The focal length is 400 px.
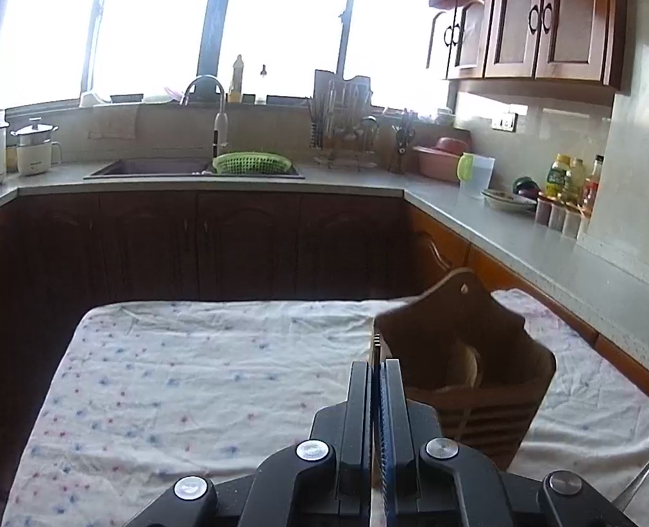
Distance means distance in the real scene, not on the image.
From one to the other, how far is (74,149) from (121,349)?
5.042 feet

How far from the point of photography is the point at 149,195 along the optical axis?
120.1cm

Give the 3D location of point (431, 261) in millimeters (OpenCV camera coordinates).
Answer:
(324, -7, 1179)

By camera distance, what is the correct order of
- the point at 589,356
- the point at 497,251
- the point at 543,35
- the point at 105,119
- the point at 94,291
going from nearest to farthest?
1. the point at 589,356
2. the point at 497,251
3. the point at 543,35
4. the point at 94,291
5. the point at 105,119

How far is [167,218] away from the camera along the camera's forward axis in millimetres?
1245

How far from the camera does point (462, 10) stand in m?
1.40

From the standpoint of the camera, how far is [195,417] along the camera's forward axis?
0.38 metres

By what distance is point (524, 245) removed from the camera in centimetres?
87.7

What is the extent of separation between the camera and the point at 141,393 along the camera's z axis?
15.64 inches

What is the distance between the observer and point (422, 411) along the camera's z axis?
0.305ft

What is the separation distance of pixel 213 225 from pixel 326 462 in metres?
1.28

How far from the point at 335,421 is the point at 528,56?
53.16 inches

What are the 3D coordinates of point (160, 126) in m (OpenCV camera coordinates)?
(-0.744, -0.602, 1.586)

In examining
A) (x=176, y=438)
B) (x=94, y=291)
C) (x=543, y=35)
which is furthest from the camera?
(x=94, y=291)

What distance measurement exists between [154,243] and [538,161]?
1485 mm

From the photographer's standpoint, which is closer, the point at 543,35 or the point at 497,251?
the point at 497,251

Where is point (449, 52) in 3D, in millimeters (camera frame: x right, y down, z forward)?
(533, -954, 1532)

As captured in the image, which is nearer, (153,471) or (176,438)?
(153,471)

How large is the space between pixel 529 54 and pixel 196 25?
4.955 ft

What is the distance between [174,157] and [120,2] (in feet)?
3.09

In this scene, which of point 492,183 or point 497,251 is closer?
point 497,251

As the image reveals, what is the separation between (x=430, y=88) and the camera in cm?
197.0

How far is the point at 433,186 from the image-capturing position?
1509 mm
